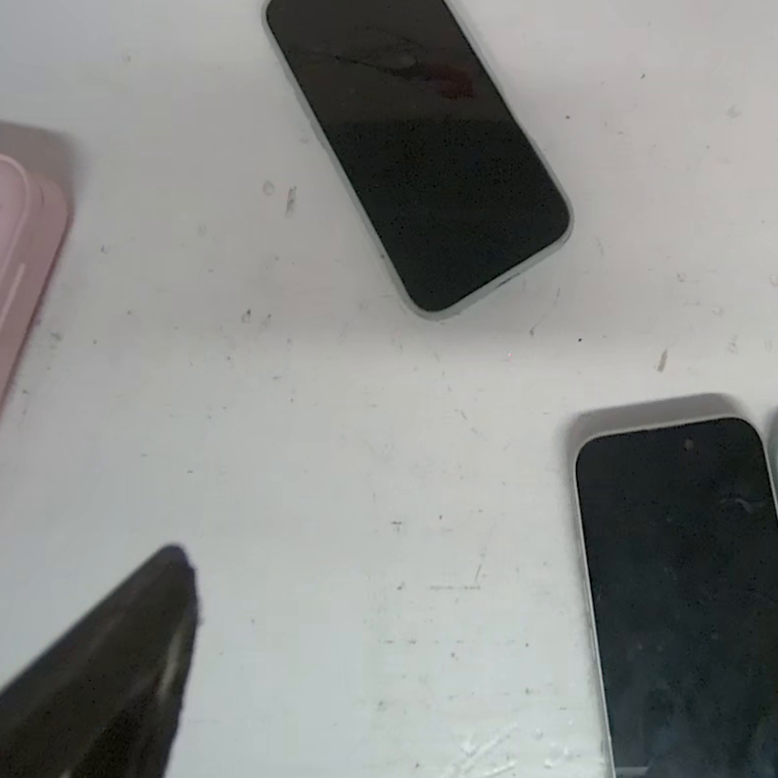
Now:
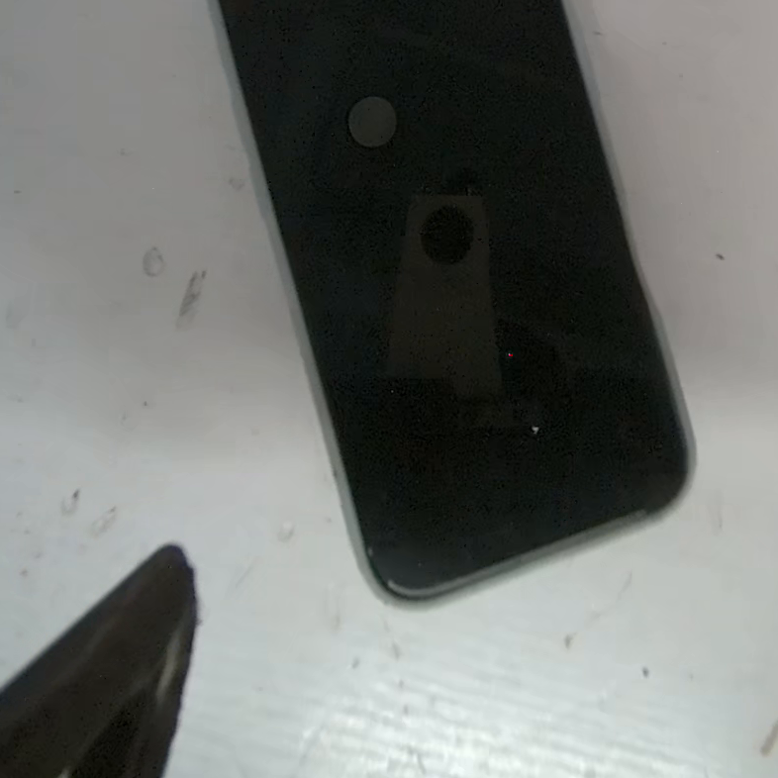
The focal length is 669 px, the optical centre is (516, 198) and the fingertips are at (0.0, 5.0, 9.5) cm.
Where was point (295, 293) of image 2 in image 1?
[348, 181]
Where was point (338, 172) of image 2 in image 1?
[353, 110]
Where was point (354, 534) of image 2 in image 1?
[400, 288]
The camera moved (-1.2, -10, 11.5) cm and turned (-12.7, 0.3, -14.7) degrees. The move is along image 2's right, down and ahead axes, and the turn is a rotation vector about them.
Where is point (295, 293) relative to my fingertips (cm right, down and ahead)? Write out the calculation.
In image 1: (348, 181)
Lens distortion: small
With the camera's turn undone = (348, 181) rotated by (12.7, -0.3, 14.7) degrees = (367, -14)
Disparity in y = -14 - 293 = -307 px
Pixels from centre = -14 - 198 = -212 px
Depth = (focal length * move down - pixels from centre * move ahead) / disparity = (669 * (-10) - (-212) * 11.5) / (-307) = (-6690 - (-2438)) / (-307) = -4252 / (-307) = 13.9 cm
Right of the camera ~ -4.6 cm
Down from the camera ~ 1.8 cm
From the fingertips = (right, down, depth) - fingertips = (-4.6, 1.8, 13.9) - (0.0, 5.0, 9.5) = (-4.6, -3.2, 4.4) cm
Would closing now pinch that exact spot? no
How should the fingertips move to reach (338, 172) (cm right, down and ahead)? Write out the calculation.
In image 1: (353, 110)
Lens distortion: small
With the camera's turn undone = (353, 110) rotated by (12.7, -0.3, 14.7) degrees = (388, -89)
Disparity in y = -89 - 172 = -261 px
Pixels from centre = -89 - 198 = -287 px
Depth = (focal length * move down - pixels from centre * move ahead) / disparity = (669 * (-10) - (-287) * 11.5) / (-261) = (-6690 - (-3300.5)) / (-261) = -3389.5 / (-261) = 13.0 cm
Right of the camera = (x - centre x) * depth / focal length = (338 - 516) * 13.0 / 669 = -3.5 cm
Down from the camera = (y - centre y) * depth / focal length = (172 - 198) * 13.0 / 669 = -0.5 cm
From the fingertips = (right, down, depth) - fingertips = (-3.5, -0.5, 13.0) - (0.0, 5.0, 9.5) = (-3.5, -5.5, 3.5) cm
Would closing now pinch that exact spot? no
